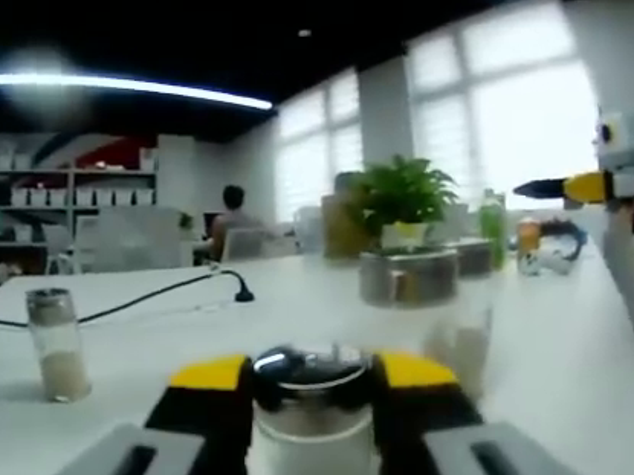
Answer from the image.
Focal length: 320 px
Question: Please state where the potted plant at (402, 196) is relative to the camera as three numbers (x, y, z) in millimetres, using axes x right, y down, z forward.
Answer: (287, -64, 1018)

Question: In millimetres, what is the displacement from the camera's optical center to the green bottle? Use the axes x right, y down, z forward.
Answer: (471, -31, 744)

